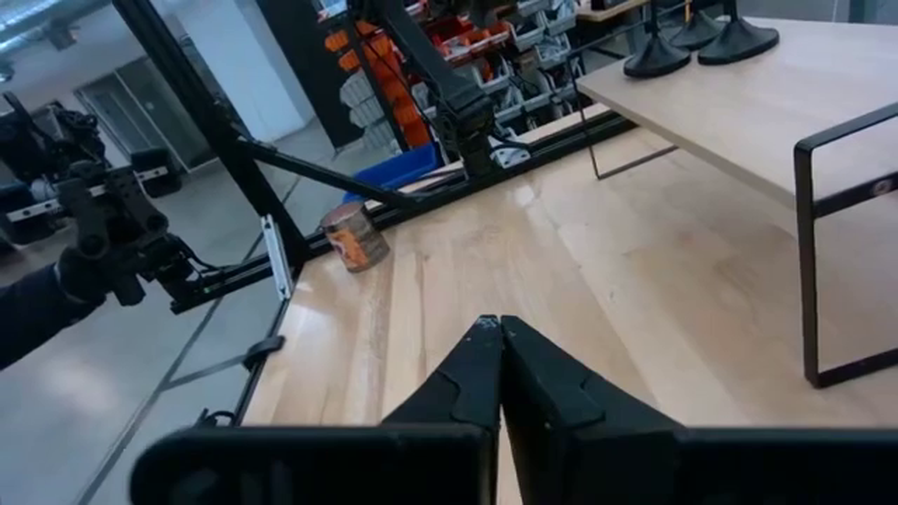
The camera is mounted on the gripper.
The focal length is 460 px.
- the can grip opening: 6.9 centimeters
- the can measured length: 10.4 centimeters
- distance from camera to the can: 69.0 centimeters
